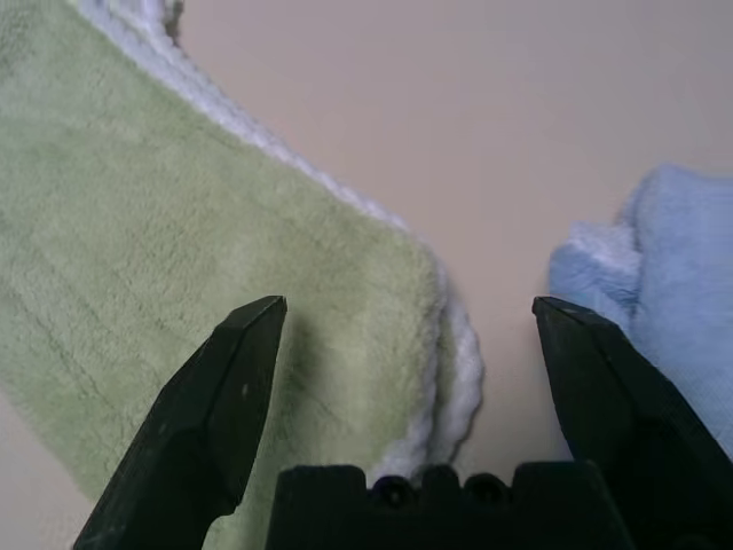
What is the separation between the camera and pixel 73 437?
5.14 inches

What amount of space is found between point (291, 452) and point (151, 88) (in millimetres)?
151

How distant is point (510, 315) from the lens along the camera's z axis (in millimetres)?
148

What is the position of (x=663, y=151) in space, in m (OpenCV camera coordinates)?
(0.127, -0.051, 0.186)

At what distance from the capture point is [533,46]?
0.701 feet

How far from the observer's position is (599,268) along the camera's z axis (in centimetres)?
12.3

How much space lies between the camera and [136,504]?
0.060 m

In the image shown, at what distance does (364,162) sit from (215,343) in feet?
0.354

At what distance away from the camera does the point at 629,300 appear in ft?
0.397

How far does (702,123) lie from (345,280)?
17.6 centimetres

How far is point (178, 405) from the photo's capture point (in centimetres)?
7.7

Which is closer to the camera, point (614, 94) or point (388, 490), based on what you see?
point (388, 490)

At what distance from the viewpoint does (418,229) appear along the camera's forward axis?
0.537 ft

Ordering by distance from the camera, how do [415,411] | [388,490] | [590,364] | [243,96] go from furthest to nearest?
[243,96]
[415,411]
[590,364]
[388,490]

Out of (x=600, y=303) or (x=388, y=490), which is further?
(x=600, y=303)

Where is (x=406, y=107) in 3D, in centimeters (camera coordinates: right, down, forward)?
(2.0, -7.2, 19.2)

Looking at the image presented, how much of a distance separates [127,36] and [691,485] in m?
0.238

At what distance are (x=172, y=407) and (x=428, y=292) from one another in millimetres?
84

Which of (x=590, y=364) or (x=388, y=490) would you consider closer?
(x=388, y=490)

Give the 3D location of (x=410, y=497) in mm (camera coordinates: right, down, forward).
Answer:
(7, 31, 62)

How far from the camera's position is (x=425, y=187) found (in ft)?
0.567

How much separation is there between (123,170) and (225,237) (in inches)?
1.96

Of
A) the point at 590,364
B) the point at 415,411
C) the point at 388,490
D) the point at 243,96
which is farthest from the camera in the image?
the point at 243,96
